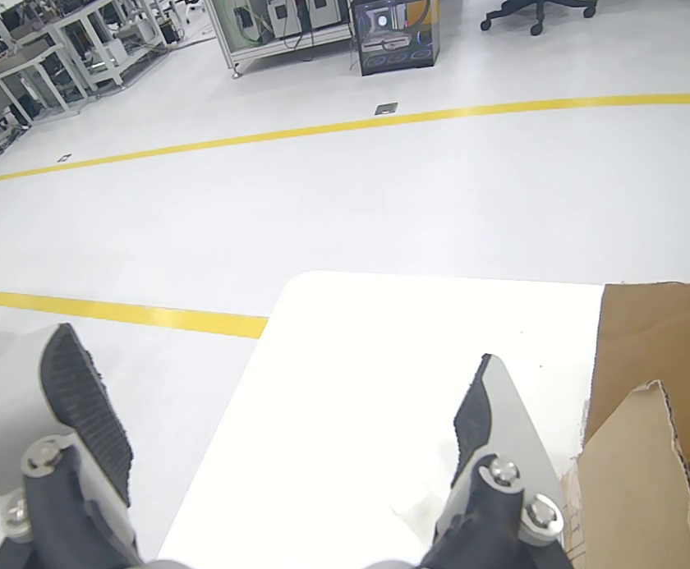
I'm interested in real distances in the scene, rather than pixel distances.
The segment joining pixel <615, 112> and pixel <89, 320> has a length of 8.4 ft.
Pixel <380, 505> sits 1.4 ft from the camera.
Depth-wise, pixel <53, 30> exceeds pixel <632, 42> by 4.2 ft.
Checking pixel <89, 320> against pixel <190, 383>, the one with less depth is pixel <190, 383>.
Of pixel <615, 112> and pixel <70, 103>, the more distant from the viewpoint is pixel <70, 103>.
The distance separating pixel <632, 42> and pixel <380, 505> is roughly 9.7 ft.
